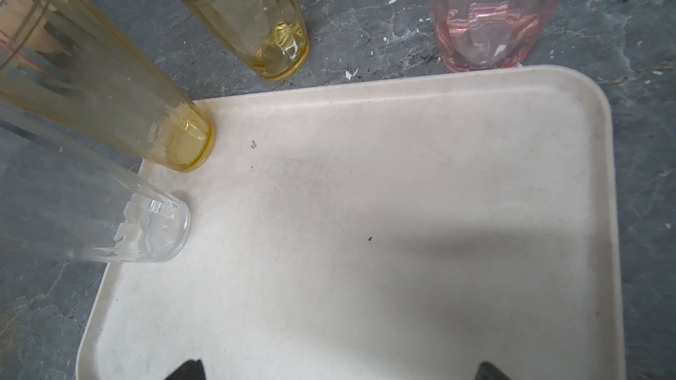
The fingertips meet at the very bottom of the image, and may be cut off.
Input: How much left-right adjustment before the fingers are lined up with the tray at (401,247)?
[A] 0.04 m to the left
[B] 0.04 m to the right
Output: [B]
Input: Looking down the gripper's axis, how far ahead of the tips is the tall amber tumbler at (47,55)?
[A] 0.05 m
[B] 0.03 m
[C] 0.07 m
[D] 0.12 m
Output: [D]
Input: Determine the lateral and vertical displacement of the end effector required to align it with the tall amber tumbler at (47,55) in the gripper's frame.
[A] 0.16 m to the left; 0.09 m down
[B] 0.16 m to the right; 0.09 m up
[C] 0.16 m to the left; 0.09 m up
[D] 0.16 m to the right; 0.09 m down
Output: [C]
Input: Tell me how far into the scene the tray sits, measured from the camera.
[A] 0.09 m
[B] 0.19 m
Output: [B]
